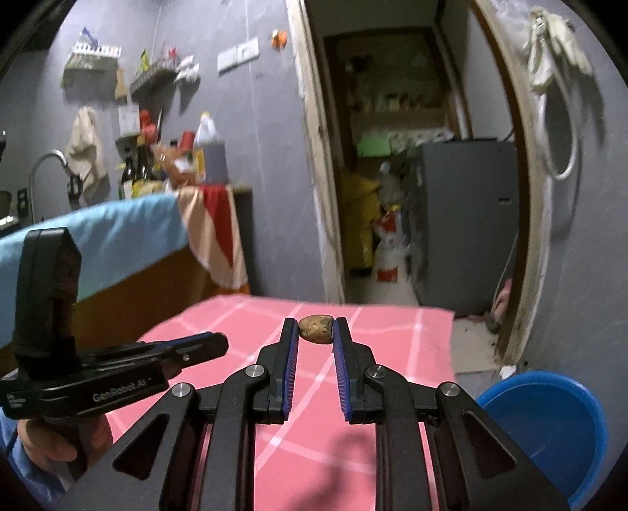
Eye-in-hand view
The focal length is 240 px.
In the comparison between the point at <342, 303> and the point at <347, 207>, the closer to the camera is the point at <342, 303>.
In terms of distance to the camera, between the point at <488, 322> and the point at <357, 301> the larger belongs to the point at <357, 301>.
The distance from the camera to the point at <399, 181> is 146.0 cm.
